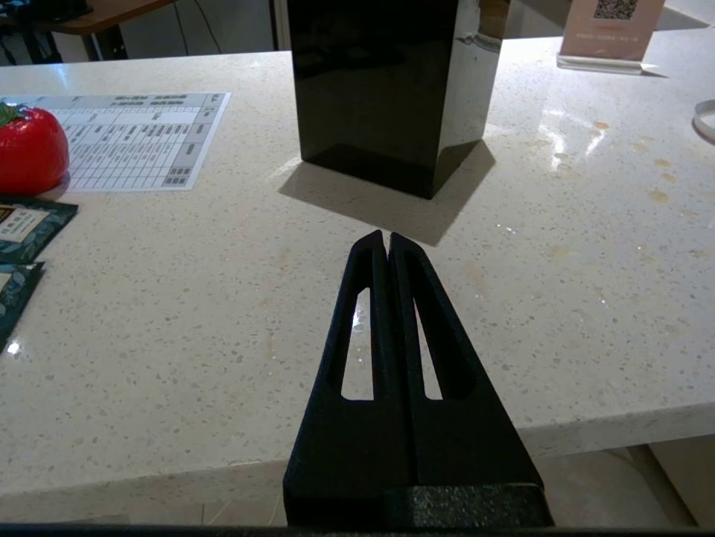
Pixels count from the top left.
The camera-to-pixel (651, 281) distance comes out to 342mm.
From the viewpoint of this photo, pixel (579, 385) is 277mm away.
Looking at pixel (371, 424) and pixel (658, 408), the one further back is pixel (658, 408).
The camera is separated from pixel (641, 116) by 538mm.
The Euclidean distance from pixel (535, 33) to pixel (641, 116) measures 1011mm.
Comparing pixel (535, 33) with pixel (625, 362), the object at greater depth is pixel (535, 33).
